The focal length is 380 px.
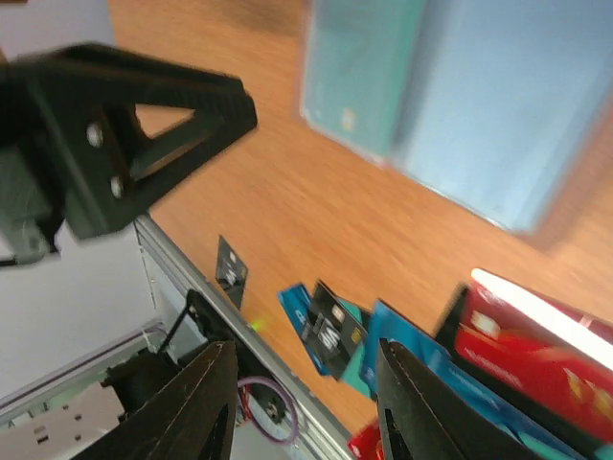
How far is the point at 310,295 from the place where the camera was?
297 mm

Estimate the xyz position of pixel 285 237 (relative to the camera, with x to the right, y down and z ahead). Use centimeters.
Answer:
(-1.4, 0.8, 29.2)

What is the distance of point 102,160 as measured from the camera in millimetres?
136

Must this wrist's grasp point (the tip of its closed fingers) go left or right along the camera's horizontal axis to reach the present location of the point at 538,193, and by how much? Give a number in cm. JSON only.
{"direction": "right", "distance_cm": 8.3}

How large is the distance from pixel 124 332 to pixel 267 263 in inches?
22.84

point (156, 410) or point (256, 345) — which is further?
point (256, 345)

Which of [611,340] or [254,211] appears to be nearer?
[611,340]

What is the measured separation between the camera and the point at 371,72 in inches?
6.40

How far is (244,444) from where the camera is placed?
0.63m

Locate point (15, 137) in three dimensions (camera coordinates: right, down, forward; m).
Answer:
(-0.096, -0.030, 0.124)

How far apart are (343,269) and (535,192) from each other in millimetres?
138

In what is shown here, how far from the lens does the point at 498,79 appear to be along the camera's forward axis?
0.13m

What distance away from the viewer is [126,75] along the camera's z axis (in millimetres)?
133

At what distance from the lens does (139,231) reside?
0.64 meters

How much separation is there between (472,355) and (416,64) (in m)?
0.14

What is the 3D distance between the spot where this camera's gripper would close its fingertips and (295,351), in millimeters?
278

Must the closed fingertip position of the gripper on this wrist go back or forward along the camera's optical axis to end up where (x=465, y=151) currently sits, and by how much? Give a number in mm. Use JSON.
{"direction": "forward", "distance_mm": 51}

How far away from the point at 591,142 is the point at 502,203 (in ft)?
0.12

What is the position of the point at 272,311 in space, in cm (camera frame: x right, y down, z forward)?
(-3.0, 8.1, 36.3)

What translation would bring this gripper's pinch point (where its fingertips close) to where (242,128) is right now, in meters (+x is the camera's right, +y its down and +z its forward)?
(-0.026, -0.074, 0.060)

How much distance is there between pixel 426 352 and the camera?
21.9 cm

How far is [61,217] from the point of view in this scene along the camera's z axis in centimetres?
14.2

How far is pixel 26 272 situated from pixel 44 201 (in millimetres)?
552

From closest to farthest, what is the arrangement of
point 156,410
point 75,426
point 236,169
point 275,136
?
point 156,410 < point 275,136 < point 236,169 < point 75,426

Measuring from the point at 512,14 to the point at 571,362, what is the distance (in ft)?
0.45

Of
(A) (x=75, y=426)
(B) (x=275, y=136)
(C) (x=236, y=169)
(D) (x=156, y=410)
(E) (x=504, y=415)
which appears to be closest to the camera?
(D) (x=156, y=410)

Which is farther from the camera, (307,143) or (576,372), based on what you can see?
(307,143)
